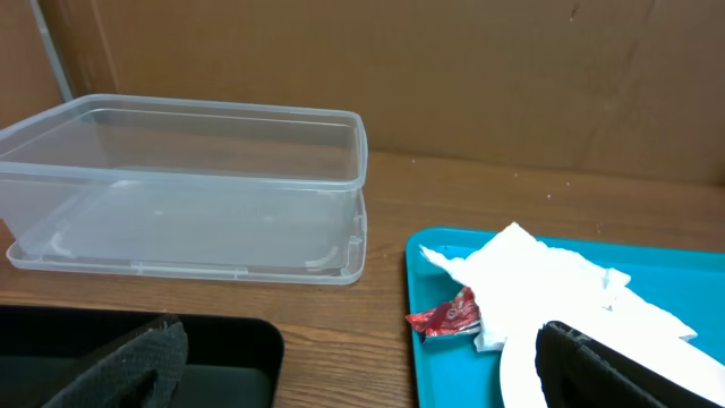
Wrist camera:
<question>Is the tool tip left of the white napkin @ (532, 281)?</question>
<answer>Yes</answer>
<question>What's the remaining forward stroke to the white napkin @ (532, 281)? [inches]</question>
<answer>8 inches</answer>
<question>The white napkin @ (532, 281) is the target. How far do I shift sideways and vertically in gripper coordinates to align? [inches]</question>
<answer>Right 6 inches, down 5 inches</answer>
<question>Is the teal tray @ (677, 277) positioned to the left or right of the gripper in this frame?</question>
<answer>Right</answer>
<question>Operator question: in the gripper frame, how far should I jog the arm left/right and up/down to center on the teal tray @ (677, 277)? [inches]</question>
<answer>Right 13 inches, down 7 inches</answer>
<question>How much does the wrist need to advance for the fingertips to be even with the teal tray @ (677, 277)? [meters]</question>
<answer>0.24 meters</answer>
